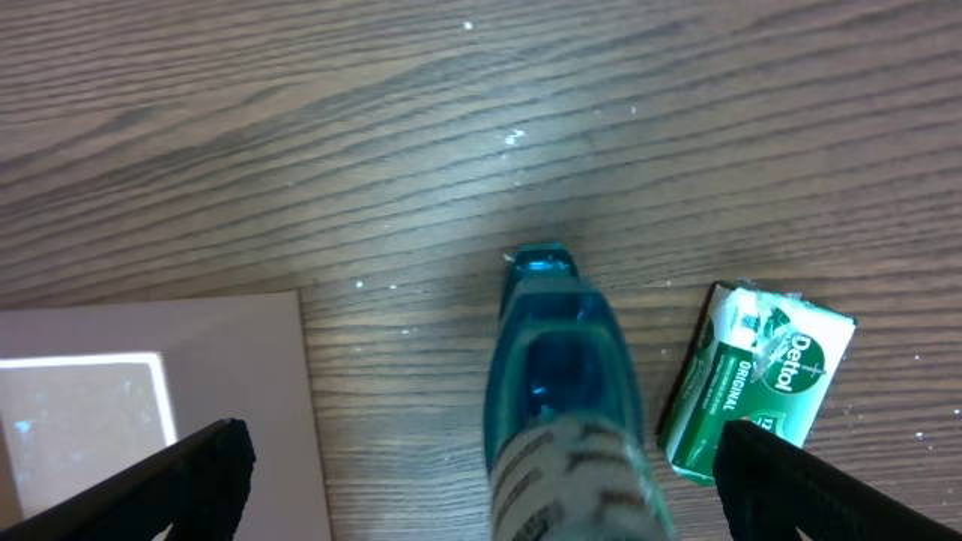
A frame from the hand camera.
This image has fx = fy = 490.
Still short of the green packet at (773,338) after the jaws advance 1.8 in straight ahead?
yes

What's the left-right separation from the fingertips to the green packet? Reply in plain English.
Compared with the fingertips, the green packet sits off to the side by 5.0 in right.

